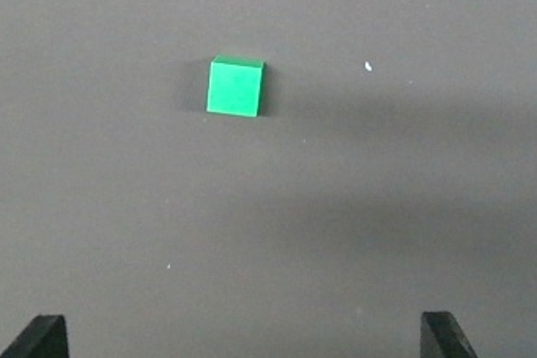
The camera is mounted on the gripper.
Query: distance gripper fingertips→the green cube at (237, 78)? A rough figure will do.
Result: Roughly 28cm
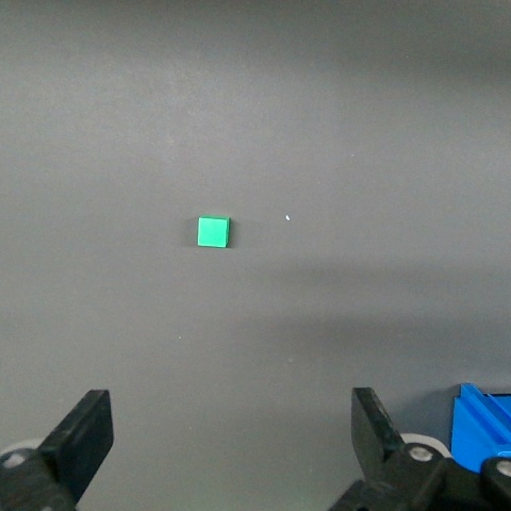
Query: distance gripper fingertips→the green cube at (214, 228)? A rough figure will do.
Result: Roughly 38cm
